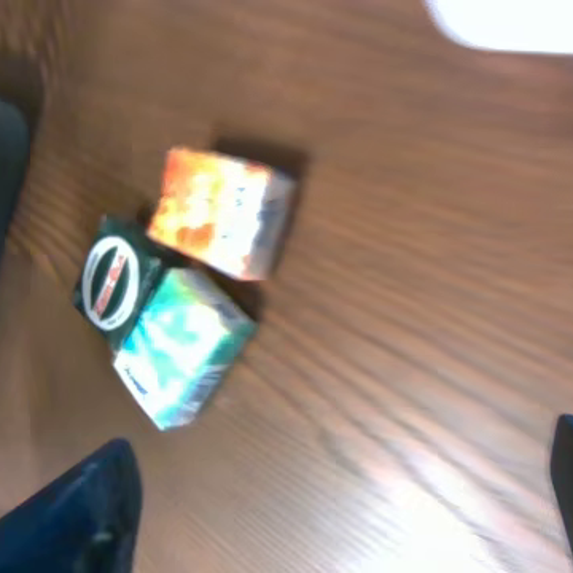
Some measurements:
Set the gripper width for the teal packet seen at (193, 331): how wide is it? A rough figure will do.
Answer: 2 inches
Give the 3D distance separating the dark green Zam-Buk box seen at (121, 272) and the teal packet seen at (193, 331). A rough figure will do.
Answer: 3 inches
